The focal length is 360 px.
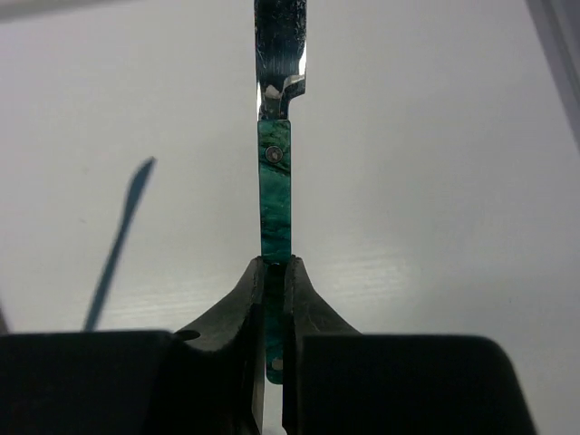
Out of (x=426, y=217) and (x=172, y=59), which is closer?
(x=426, y=217)

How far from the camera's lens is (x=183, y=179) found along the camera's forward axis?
1.103 ft

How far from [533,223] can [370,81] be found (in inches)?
7.63

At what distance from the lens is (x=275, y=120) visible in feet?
0.412

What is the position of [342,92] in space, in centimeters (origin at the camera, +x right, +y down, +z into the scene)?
(4.8, -12.3, 34.4)

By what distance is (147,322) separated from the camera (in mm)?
308

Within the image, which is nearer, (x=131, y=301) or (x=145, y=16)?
(x=131, y=301)

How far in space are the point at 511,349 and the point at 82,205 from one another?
0.396m

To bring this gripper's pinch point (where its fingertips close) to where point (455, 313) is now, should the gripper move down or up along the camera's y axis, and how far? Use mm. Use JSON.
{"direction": "down", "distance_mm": 57}

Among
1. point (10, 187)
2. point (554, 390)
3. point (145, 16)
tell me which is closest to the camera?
point (554, 390)

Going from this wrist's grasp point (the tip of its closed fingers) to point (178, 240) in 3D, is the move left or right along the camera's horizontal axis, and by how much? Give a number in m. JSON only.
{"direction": "left", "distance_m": 0.097}

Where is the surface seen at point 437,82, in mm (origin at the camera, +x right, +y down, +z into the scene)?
(139, -131, 339)

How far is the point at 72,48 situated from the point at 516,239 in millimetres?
478

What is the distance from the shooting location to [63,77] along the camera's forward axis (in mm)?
374

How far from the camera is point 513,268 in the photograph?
0.295 metres

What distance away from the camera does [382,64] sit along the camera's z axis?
348 mm

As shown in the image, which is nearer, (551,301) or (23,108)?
(551,301)

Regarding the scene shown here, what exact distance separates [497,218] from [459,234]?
3.7 cm

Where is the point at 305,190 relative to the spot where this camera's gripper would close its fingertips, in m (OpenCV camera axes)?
(0.018, -0.046, 0.175)

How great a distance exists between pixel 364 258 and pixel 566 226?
0.173m

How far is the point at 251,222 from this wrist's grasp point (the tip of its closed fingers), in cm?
17.6

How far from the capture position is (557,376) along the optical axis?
0.273 metres

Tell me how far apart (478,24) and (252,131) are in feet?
0.815

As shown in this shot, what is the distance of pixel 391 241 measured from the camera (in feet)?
1.010

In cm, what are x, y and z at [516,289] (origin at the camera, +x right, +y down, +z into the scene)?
(18.4, 5.7, 29.1)

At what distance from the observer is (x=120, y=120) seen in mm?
356

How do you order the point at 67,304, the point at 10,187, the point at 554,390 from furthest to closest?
the point at 10,187, the point at 67,304, the point at 554,390
